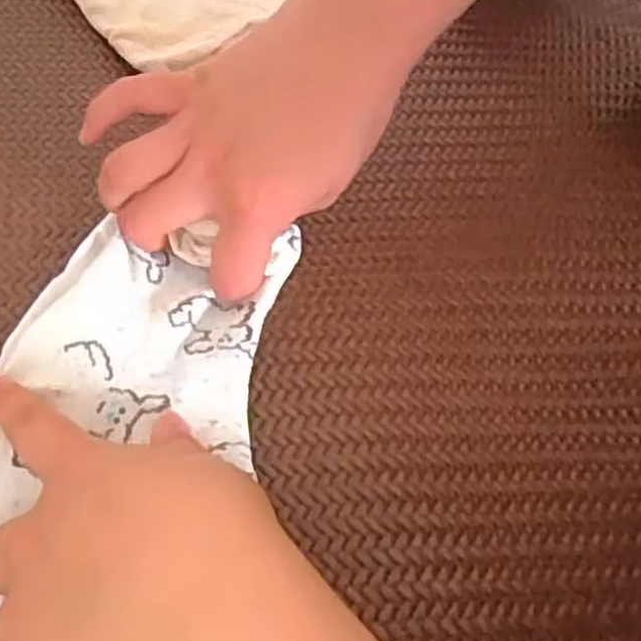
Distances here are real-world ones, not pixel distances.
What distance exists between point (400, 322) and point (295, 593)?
183 millimetres

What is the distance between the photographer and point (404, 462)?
11.97 inches

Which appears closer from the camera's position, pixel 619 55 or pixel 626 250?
pixel 626 250

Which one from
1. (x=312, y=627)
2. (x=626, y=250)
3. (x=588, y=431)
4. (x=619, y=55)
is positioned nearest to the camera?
(x=312, y=627)

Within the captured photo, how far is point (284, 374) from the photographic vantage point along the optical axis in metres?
0.316

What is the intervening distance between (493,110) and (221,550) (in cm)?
31.1

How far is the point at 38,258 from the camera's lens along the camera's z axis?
1.047 feet

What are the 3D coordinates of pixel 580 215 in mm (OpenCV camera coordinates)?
(123, -52, 381)

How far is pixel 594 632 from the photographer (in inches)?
11.41

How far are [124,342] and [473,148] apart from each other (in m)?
0.207

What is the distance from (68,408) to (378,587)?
0.415 feet

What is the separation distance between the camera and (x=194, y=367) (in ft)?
0.969

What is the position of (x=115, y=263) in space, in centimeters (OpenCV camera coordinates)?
(-8.7, -2.4, 31.6)

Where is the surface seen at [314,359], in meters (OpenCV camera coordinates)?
(-0.003, 0.016, 0.320)

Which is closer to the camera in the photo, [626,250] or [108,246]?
[108,246]

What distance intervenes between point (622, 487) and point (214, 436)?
16.0 cm

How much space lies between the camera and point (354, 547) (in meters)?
0.285

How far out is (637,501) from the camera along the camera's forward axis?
12.66 inches

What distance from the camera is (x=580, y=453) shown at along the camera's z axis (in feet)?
1.067

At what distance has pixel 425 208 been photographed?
370mm

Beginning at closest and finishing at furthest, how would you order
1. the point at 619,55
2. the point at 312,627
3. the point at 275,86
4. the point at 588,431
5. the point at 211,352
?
the point at 312,627, the point at 275,86, the point at 211,352, the point at 588,431, the point at 619,55

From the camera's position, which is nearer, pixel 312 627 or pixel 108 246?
pixel 312 627

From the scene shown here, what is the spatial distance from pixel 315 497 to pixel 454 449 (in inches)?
2.32
